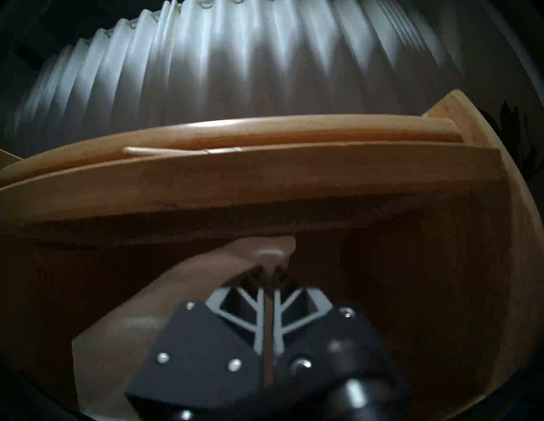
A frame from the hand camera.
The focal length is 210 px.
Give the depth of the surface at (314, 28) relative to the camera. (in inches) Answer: It's roughly 46.3 in from the lens.
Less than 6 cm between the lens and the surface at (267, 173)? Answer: no
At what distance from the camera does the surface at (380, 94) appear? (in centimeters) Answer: 102.8 cm or so.
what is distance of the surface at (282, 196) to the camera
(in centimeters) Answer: 9.4 cm or so.
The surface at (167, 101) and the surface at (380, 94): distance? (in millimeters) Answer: That's roughly 1161 mm.
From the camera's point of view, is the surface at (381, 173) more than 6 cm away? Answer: yes
